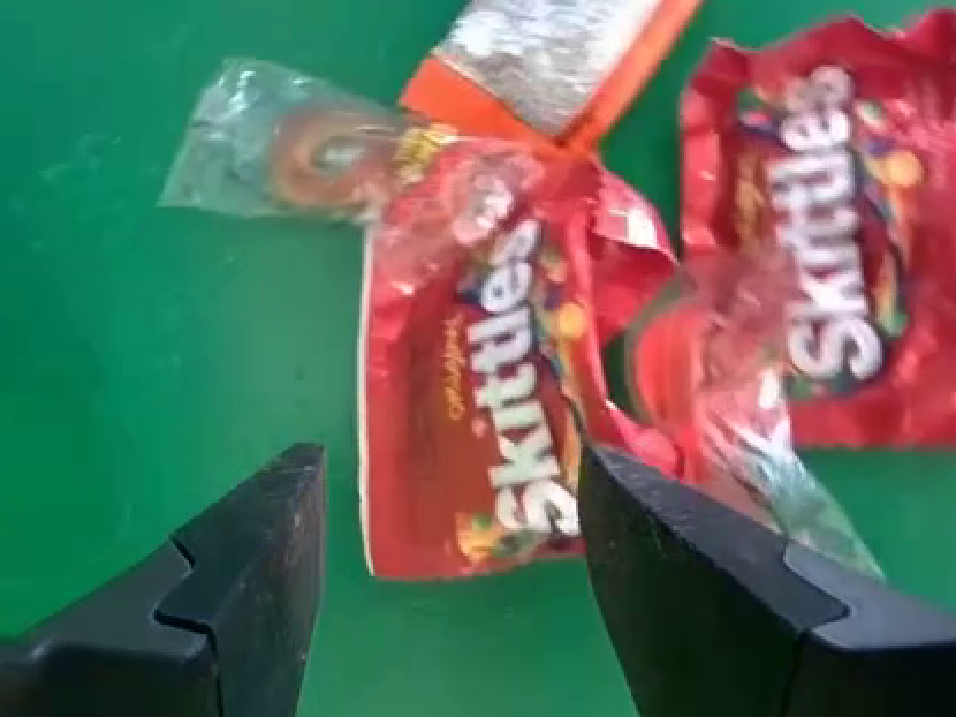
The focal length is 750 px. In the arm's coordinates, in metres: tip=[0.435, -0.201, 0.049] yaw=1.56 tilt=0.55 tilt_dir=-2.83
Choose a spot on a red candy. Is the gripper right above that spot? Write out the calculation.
Red candy: pixel (876, 141)
Where the gripper would land: (484, 486)
Gap right in the picture ≈ 0.070 m
Gap up in the picture ≈ 0.060 m
Picture right, in the arm's axes = (cos(yaw), sin(yaw)) = (cos(1.56), sin(1.56)) = (0.011, 1.000)
Picture up, in the arm's axes = (-sin(yaw), cos(yaw)) = (-1.000, 0.011)
Move = gap right × picture right + gap up × picture up = 0.070 × (0.011, 1.000) + 0.060 × (-1.000, 0.011) = (-0.059, 0.071) m
Goal = tip + move = (0.435, -0.201) + (-0.059, 0.071) = (0.376, -0.130) m
Length of the move = √((-0.059)² + 0.071²) = 0.092 m
Lined up (within 0.02 m)? 0.092 ≥ 0.02, so no
